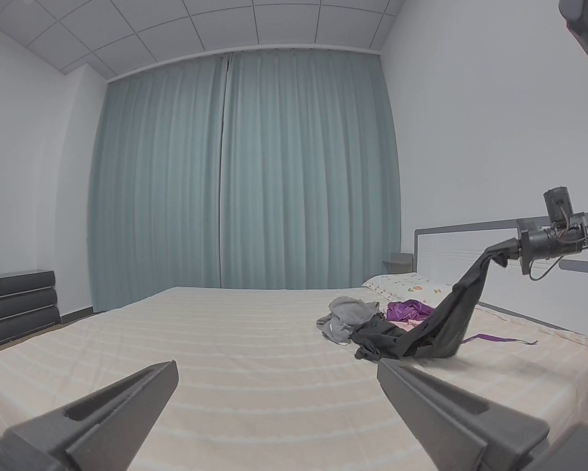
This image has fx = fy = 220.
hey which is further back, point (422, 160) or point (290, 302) point (422, 160)
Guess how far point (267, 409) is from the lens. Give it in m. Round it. ~0.4 m
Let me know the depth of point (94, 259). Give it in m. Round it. ~1.9 m
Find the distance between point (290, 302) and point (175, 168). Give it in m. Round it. ~1.7 m
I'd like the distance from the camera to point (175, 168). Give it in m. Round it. ~1.9 m
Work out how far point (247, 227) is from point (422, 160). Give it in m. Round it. ~1.6 m
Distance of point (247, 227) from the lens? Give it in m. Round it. ~1.9 m
